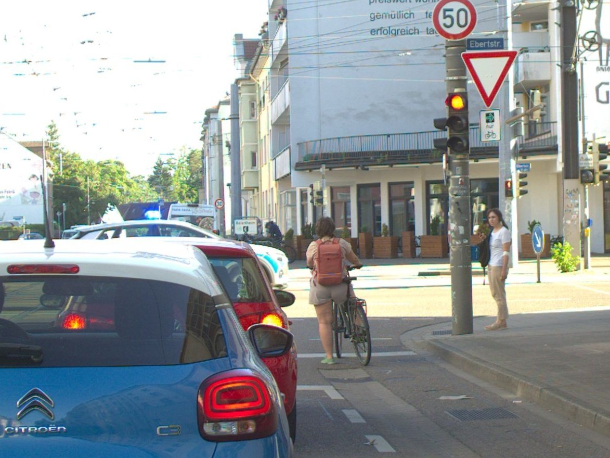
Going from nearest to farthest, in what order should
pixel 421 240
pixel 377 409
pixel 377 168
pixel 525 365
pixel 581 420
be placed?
1. pixel 581 420
2. pixel 377 409
3. pixel 525 365
4. pixel 421 240
5. pixel 377 168

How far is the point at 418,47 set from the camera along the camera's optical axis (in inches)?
2921

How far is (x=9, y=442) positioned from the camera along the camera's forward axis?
5.58 metres

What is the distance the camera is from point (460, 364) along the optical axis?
2004 cm

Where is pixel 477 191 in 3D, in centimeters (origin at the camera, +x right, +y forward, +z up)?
(668, 6912, 145)

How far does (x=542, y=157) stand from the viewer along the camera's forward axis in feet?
211

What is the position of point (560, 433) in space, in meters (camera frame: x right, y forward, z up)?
(1.89, 13.14, -1.50)

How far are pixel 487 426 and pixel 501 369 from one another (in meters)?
3.89

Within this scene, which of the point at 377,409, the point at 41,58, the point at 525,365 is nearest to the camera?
the point at 377,409

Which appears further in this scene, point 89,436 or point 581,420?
point 581,420

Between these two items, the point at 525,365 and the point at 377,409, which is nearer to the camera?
the point at 377,409

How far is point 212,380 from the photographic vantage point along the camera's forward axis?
5.82 metres

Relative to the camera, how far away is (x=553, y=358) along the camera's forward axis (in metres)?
18.3

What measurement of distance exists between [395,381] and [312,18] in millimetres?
56760

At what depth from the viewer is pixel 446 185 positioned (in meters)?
70.7

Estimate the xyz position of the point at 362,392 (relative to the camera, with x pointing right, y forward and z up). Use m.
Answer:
(0.56, 17.31, -1.58)

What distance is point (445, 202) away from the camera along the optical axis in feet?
232

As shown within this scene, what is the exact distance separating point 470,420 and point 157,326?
8801 millimetres

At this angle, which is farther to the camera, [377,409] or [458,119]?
[458,119]

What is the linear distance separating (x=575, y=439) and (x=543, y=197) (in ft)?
182

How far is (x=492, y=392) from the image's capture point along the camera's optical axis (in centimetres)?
1650

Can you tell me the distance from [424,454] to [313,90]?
62216mm

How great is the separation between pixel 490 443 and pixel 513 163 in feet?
183
